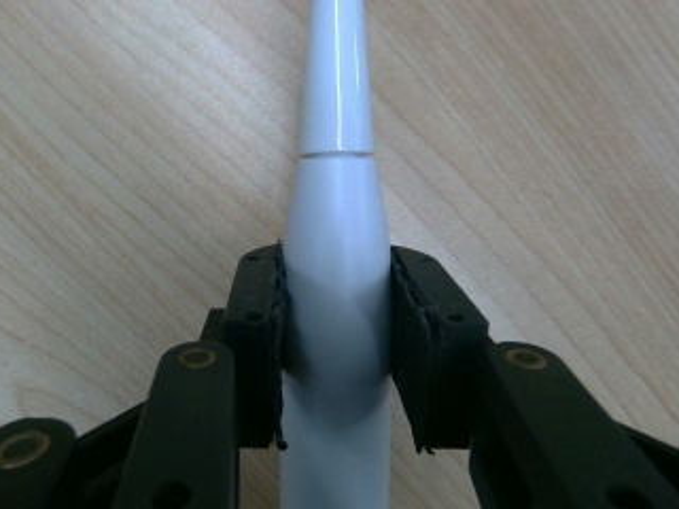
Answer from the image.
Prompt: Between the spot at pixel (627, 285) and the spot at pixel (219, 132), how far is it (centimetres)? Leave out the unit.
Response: 11.9

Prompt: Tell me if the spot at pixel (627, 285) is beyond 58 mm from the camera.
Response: yes

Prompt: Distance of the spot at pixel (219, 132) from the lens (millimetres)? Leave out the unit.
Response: 117

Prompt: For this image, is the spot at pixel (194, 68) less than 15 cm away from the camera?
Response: yes

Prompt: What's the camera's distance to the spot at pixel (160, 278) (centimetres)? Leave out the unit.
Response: 11.6

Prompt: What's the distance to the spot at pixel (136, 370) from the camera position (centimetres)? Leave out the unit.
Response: 11.6

